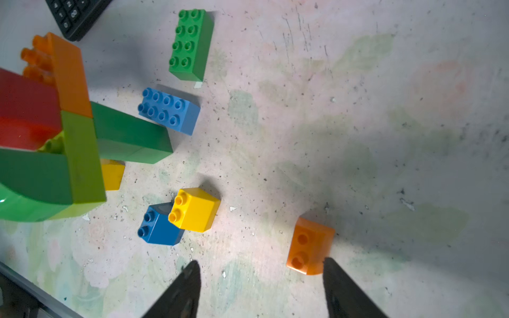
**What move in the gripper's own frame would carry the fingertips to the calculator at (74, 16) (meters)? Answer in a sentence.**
In the tool frame, the offset from the fingertips to the calculator at (74, 16) is 0.272 m to the left, 0.152 m up and 0.263 m forward.

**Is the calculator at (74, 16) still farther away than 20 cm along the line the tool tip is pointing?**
yes

